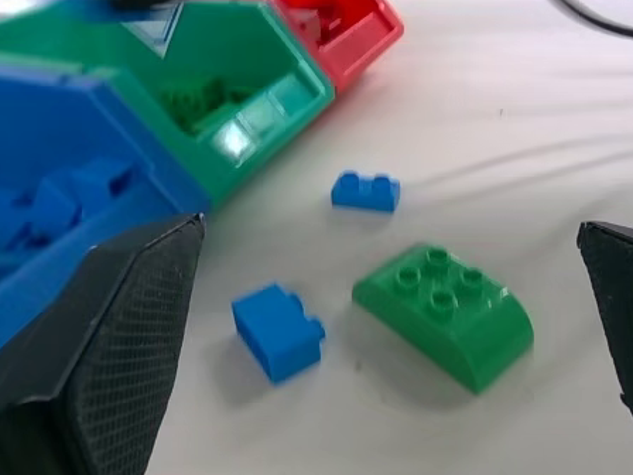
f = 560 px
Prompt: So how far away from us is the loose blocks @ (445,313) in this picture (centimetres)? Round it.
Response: ~18 centimetres.

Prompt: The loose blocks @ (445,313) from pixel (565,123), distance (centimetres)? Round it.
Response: ~19 centimetres.

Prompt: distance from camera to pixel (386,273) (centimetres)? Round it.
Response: ~20 centimetres.

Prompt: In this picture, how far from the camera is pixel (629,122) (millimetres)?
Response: ~303 millimetres.

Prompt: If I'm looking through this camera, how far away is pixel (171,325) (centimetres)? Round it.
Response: ~9 centimetres.

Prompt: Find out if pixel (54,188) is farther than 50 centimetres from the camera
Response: No.

